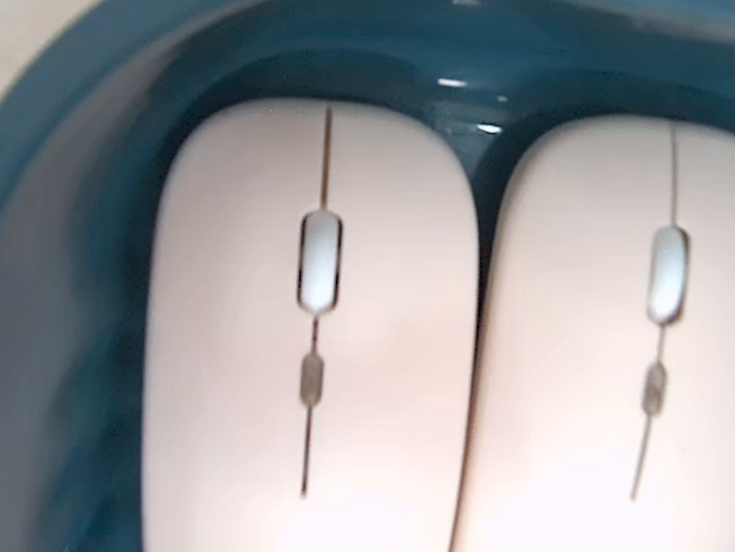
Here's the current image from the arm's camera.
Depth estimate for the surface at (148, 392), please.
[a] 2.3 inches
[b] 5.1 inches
b
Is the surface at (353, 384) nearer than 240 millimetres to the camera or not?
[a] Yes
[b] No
a
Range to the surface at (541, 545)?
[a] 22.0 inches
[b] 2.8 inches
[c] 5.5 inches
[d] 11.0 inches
c
